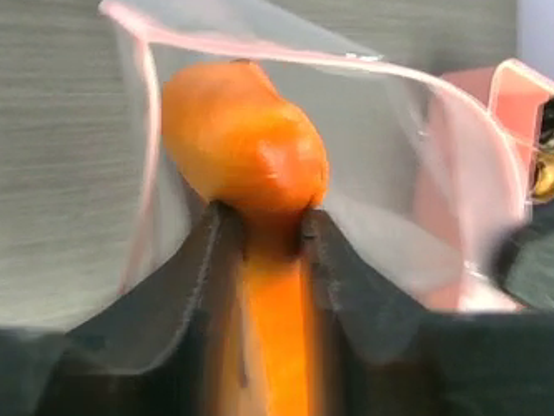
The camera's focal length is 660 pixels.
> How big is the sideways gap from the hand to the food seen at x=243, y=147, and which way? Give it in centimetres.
0.5 centimeters left.
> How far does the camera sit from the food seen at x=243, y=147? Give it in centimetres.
Roughly 13.0 centimeters.
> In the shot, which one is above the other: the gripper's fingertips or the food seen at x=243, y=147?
The food seen at x=243, y=147.
